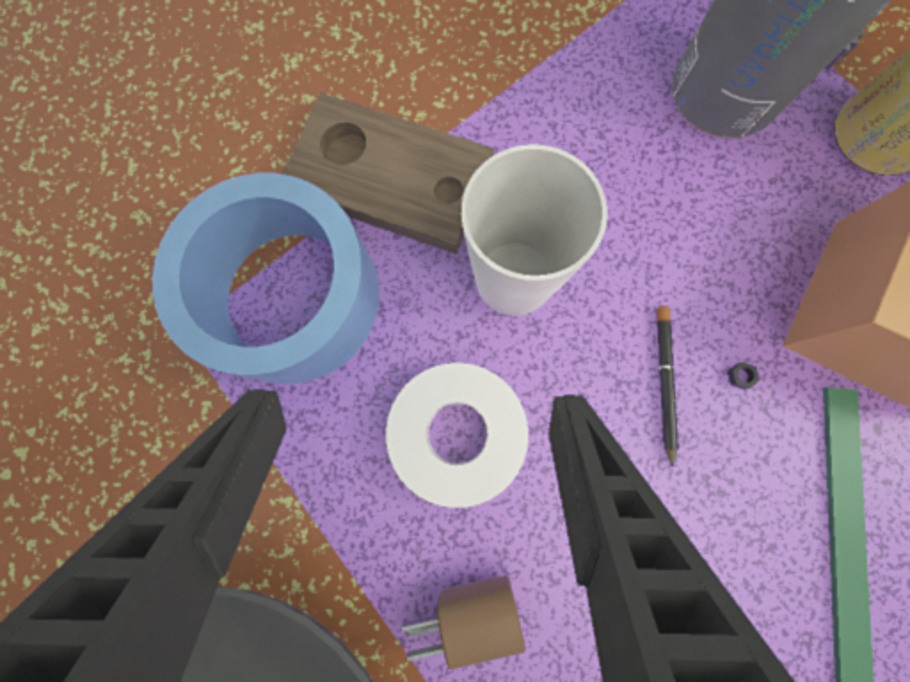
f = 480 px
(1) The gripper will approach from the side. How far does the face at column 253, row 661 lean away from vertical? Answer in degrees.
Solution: 83
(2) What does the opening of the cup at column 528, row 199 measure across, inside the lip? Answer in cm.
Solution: 5.4
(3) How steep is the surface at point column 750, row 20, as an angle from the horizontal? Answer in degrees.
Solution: 90
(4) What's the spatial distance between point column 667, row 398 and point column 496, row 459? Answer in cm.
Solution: 9.7
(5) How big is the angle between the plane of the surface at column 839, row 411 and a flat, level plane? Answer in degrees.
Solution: 0
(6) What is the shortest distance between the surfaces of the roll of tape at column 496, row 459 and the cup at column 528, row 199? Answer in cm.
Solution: 3.4
